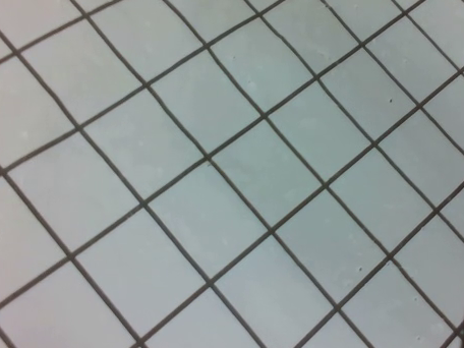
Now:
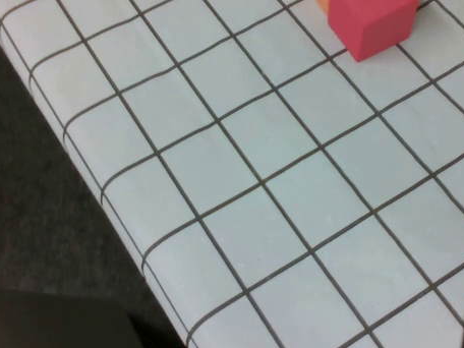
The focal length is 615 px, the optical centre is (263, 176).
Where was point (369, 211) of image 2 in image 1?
[74, 127]
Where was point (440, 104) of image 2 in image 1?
[155, 8]
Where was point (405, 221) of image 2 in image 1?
[115, 135]
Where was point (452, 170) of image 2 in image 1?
[166, 79]
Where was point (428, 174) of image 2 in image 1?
[142, 84]
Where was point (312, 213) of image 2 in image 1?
[5, 129]
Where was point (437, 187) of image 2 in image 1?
[150, 98]
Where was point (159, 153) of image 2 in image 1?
out of view
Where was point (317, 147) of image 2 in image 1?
[12, 52]
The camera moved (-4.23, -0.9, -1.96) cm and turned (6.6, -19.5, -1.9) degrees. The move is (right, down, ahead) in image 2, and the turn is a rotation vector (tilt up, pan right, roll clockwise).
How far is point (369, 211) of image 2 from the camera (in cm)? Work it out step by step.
In image 1: (74, 127)
Lens distortion: small
Corrected for the turn = (74, 127) rotated by (-6.6, 19.5, 1.9) degrees = (290, 197)
Parallax in x = 290 − 369 = -79 px
Pixels from centre = 290 − 263 = 27 px
Depth = (focal length × move right − pixels from centre × move ahead) / parallax = (615 × (-4.23) − 27 × (-1.96)) / (-79) = (-2601.45 − (-52.92)) / (-79) = -2548.53 / (-79) = 32.3 cm
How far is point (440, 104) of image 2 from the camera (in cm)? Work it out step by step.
In image 1: (155, 8)
Lens distortion: small
Corrected for the turn = (155, 8) rotated by (-6.6, 19.5, 1.9) degrees = (371, 83)
Parallax in x = 371 − 440 = -69 px
Pixels from centre = 371 − 263 = 108 px
Depth = (focal length × move right − pixels from centre × move ahead) / parallax = (615 × (-4.23) − 108 × (-1.96)) / (-69) = (-2601.45 − (-211.68)) / (-69) = -2389.77 / (-69) = 34.6 cm
